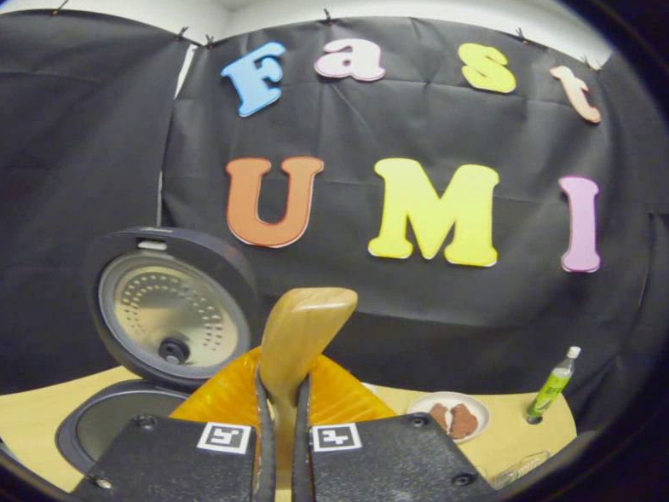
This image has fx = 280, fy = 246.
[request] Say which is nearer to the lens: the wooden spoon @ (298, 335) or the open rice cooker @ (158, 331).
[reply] The wooden spoon.
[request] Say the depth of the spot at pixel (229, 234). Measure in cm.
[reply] Approx. 78.6 cm.
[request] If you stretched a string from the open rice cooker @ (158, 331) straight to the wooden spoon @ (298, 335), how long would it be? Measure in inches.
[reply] Approx. 10.3 in.
